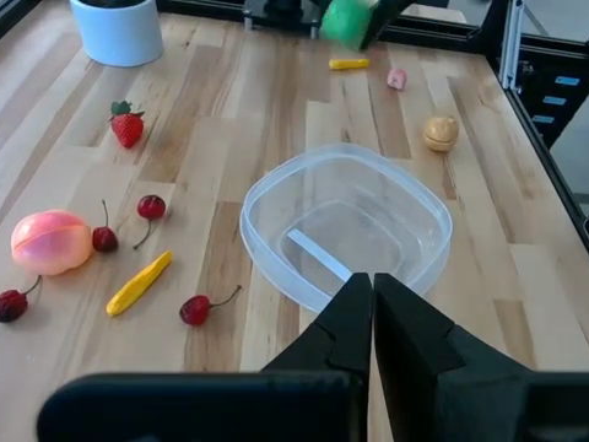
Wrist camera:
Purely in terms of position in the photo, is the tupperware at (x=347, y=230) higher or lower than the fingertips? higher
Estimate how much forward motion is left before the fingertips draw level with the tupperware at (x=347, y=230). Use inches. 11.2
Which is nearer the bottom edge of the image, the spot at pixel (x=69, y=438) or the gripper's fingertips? the spot at pixel (x=69, y=438)
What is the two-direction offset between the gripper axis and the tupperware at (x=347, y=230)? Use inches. left: 0.2, down: 3.5
